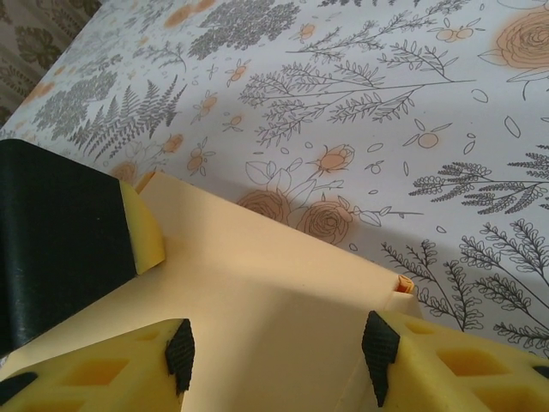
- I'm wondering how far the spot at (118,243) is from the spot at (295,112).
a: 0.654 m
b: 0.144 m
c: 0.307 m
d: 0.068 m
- b
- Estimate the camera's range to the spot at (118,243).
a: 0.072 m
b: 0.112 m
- b
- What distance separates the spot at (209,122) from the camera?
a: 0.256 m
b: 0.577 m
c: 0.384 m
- a
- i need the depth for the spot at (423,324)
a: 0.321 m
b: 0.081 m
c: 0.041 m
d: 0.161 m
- b
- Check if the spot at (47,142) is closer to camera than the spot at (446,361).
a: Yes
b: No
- b
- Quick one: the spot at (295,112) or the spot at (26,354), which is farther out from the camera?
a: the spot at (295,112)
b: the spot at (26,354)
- a
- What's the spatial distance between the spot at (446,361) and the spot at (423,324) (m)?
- 0.012 m.
